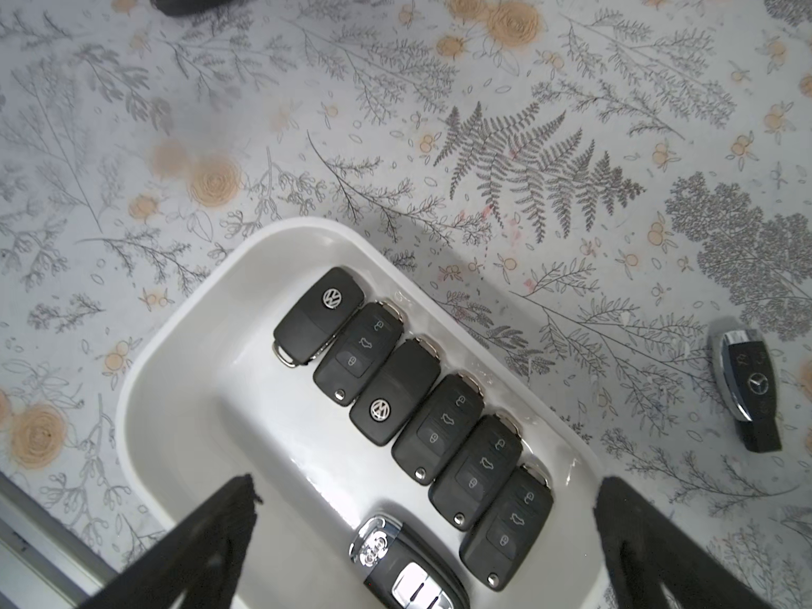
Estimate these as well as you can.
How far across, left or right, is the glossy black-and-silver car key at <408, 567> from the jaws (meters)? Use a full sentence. The sideways correction needed to align the end effector with the glossy black-and-silver car key at <408, 567> is 0.011m to the left.
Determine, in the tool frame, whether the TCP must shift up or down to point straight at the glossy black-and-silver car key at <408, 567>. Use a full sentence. To aim directly at the glossy black-and-silver car key at <408, 567>, the end effector must shift, in its own frame, down.
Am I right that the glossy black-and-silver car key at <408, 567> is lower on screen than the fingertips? Yes.
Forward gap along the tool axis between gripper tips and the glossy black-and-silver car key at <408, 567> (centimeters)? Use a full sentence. Measured along the approach axis, the fingertips are short of the glossy black-and-silver car key at <408, 567> by 6.0cm.
